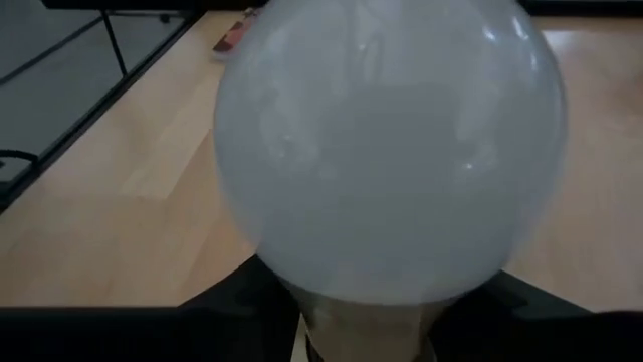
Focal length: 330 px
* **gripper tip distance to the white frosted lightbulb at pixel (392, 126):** 6.4 cm
